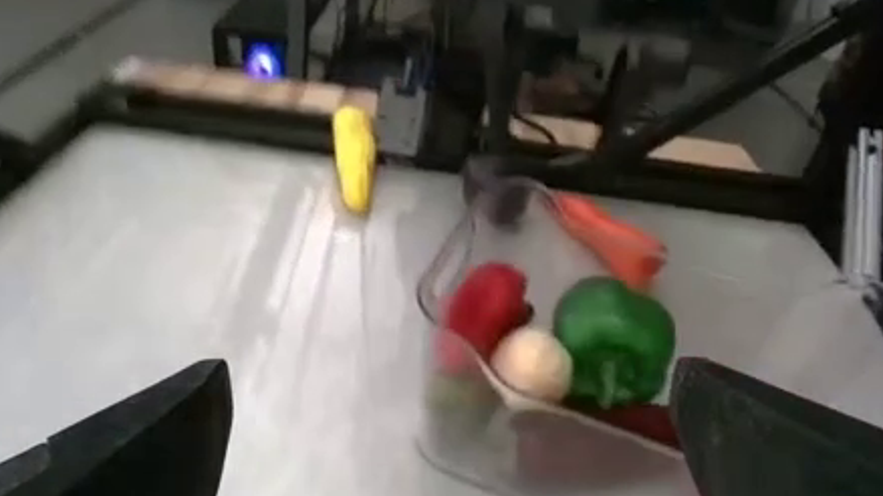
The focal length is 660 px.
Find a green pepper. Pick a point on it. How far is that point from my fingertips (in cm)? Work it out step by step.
Where the fingertips would meet: pixel (452, 393), depth ≈ 11.0 cm
Green pepper: pixel (615, 329), depth ≈ 36.2 cm
Ahead = object depth − fingertip depth = 36.2 − 11.0 = 25.2 cm
Right of the fingertips ≈ 11.4 cm
Down from the fingertips ≈ 0.9 cm
Straight-line distance = √(ahead² + right² + down²) = √(25.2² + 11.4² + 0.9²) = 27.7 cm
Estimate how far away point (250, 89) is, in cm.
73.9
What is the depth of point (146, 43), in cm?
316.4
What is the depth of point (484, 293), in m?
0.38
